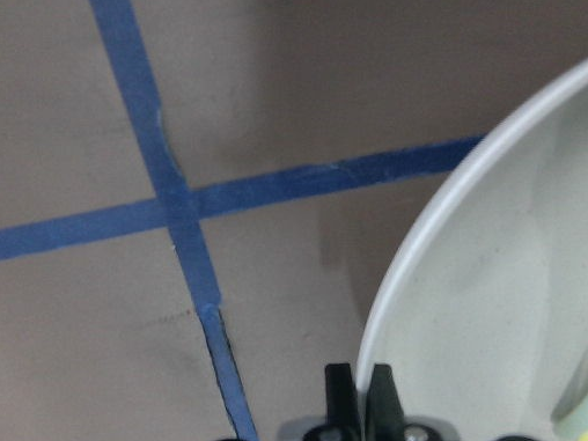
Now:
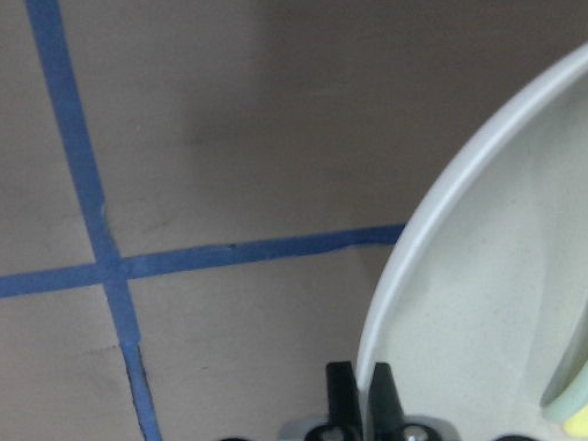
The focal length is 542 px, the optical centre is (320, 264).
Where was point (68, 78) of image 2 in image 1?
out of view
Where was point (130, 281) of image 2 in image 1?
[203, 221]
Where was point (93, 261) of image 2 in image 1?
[152, 194]
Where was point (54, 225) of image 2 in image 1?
[96, 145]
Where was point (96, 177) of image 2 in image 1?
[147, 68]
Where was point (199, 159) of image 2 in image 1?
[291, 29]
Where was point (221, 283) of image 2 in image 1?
[326, 217]
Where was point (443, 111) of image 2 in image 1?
out of view
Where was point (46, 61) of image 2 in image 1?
out of view
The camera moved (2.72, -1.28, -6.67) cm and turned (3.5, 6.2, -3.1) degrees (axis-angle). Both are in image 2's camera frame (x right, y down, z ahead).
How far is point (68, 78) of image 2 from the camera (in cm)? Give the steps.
Same point in image 1: out of view, so can't triangulate
Depth ≈ 19.0 cm
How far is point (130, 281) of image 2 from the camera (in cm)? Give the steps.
Same point in image 1: (203, 221)
Lens distortion: small
With the camera's turn undone = (203, 221) rotated by (-3.5, -6.2, 3.1) degrees = (142, 245)
Disparity in y = 245 − 281 = -36 px
Pixels from centre = 245 − 264 = -19 px
Depth = (focal length × move down − pixels from centre × move ahead) / disparity = (542 × (-1.28) − (-19) × (-6.67)) / (-36) = (-693.76 − 126.73) / (-36) = -820.49 / (-36) = 22.8 cm
